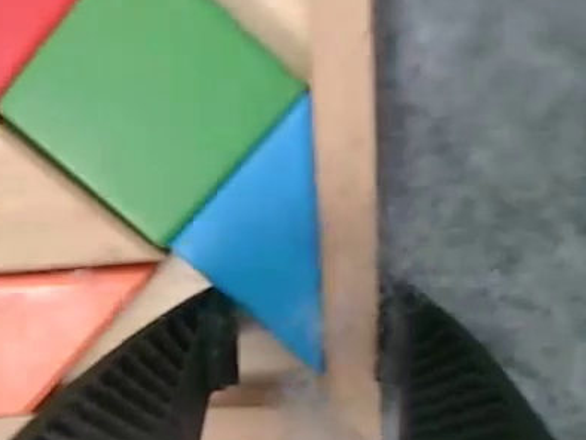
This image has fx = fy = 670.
In terms of distance to the camera, between the surface at (326, 437) and the surface at (200, 376) the larger belongs to the surface at (326, 437).
The Euclidean distance from the surface at (497, 289) to the surface at (533, 146) measures 1 inch.
The picture puts the surface at (497, 289) at a depth of 5 inches.
The segment joining the surface at (326, 437) and the surface at (89, 196) has a length of 3 inches.
